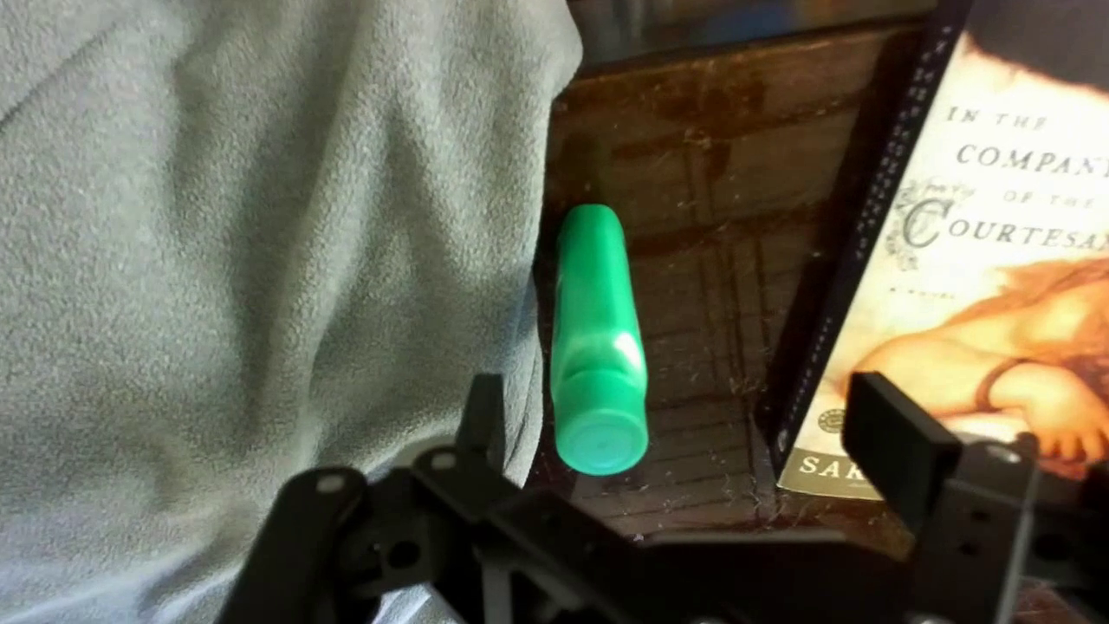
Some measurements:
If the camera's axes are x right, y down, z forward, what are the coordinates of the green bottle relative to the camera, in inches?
(0.4, 0.2, 6.3)
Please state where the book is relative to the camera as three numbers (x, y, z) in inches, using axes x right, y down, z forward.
(5.6, 0.3, 8.6)
